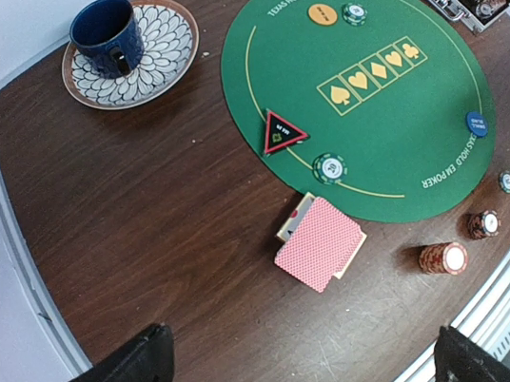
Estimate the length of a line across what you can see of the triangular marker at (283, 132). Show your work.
Physical size ≈ 5.3 cm
Edges: (266, 132), (306, 134)
Size in pixels = √((306 − 266)² + (134 − 132)²) = 40 px
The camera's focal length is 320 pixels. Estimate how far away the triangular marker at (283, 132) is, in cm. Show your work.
Depth = focal length × physical size / size in pixels = 320 × 5.3 / 40 = 42.4 cm
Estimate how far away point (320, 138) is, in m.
0.426
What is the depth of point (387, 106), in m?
0.463
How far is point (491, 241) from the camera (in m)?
0.438
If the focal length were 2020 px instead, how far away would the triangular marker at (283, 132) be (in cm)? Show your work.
Depth = focal length × physical size / size in pixels = 2020 × 5.3 / 40 = 267.6 cm
